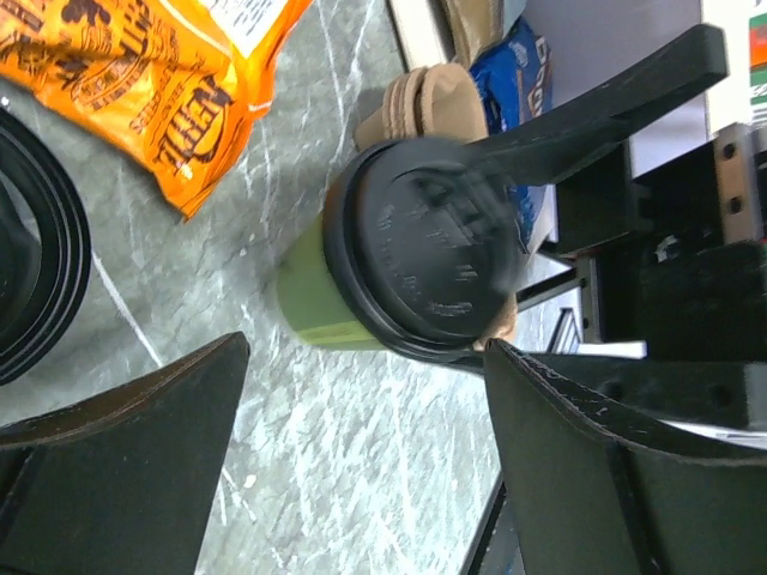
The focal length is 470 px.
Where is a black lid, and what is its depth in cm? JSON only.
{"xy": [438, 238], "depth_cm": 16.8}
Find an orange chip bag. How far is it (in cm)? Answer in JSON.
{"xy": [171, 84], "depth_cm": 19.7}
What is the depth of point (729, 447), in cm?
6.6
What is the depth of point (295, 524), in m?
0.27
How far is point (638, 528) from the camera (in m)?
0.06
